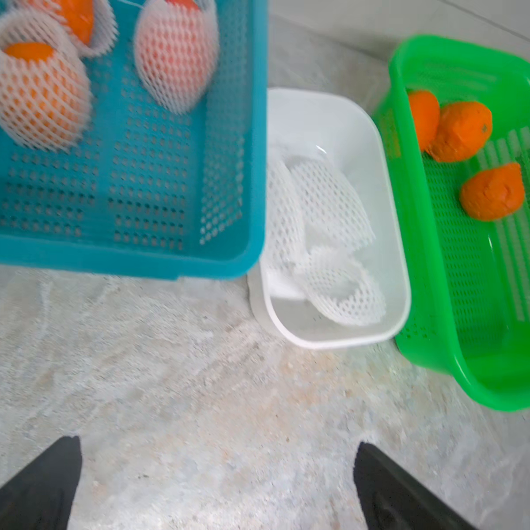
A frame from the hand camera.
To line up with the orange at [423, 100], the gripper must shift right.
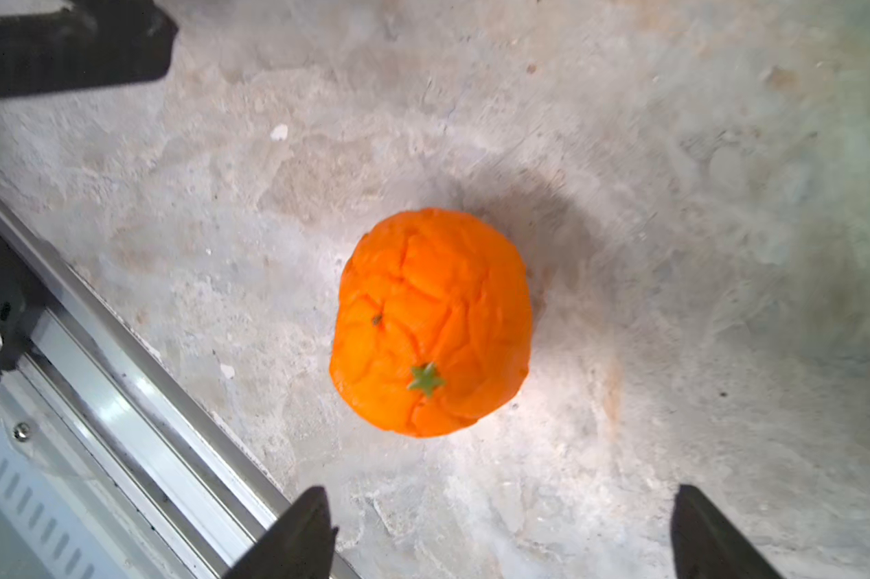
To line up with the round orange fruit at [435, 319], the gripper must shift left.
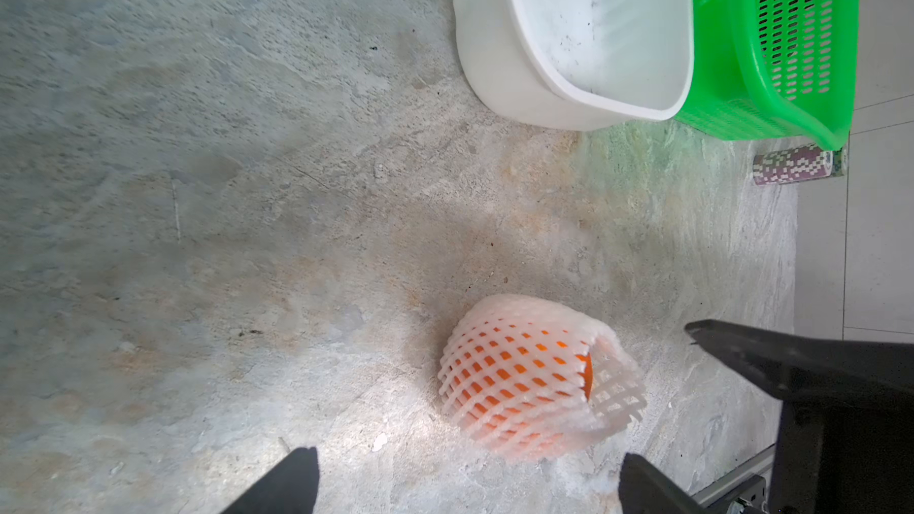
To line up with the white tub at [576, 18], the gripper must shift right.
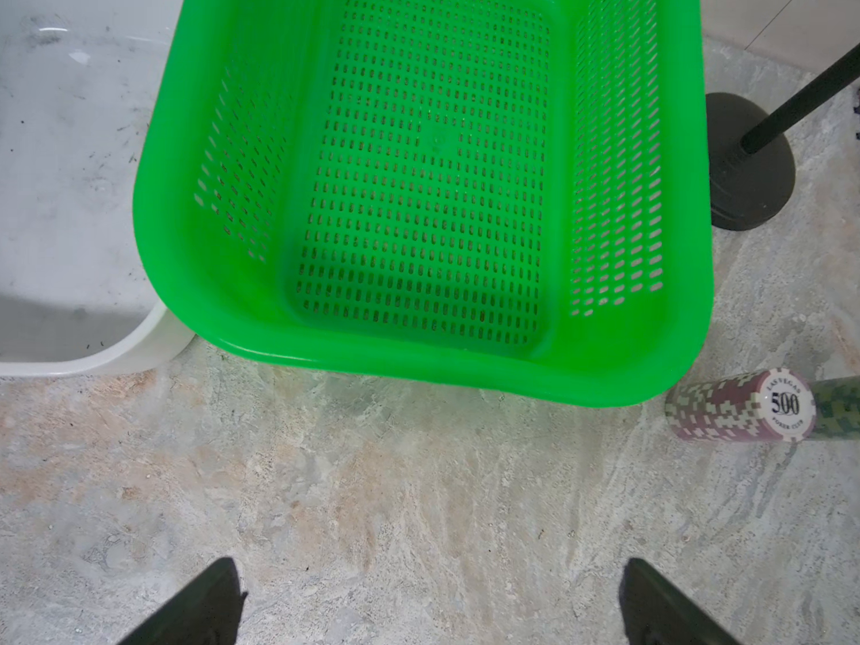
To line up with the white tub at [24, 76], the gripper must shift left.
